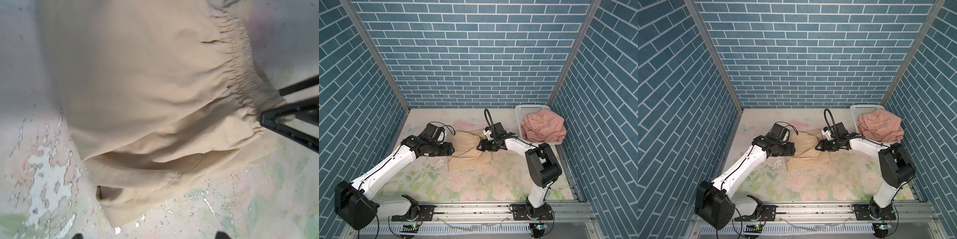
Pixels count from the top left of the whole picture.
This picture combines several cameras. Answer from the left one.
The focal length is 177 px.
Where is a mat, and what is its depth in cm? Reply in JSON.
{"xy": [44, 168], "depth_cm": 21.3}
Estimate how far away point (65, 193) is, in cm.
22.1
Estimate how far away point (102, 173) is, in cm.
19.8
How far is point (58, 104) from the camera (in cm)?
21.4
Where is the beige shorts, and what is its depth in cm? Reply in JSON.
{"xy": [149, 75], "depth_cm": 18.5}
